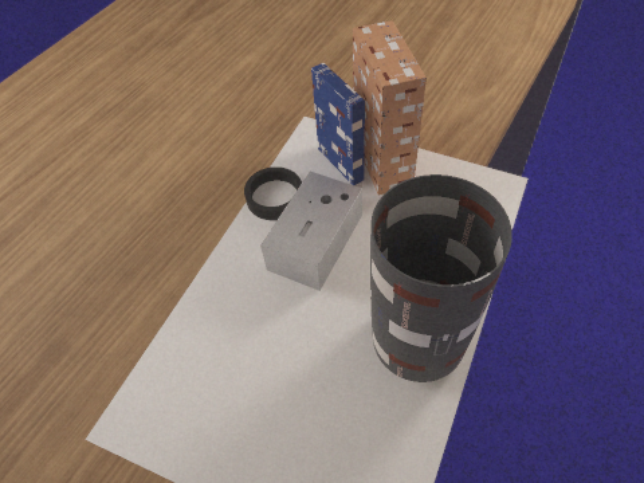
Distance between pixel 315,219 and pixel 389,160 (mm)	152 mm
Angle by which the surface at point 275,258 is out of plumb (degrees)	1°
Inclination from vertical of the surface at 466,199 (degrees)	0°
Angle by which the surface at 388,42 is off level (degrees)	0°
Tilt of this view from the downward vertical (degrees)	36°
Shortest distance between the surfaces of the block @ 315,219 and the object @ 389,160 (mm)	49 mm
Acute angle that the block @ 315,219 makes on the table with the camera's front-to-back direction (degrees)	31°
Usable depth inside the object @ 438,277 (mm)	249 mm
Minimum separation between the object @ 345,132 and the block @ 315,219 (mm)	49 mm
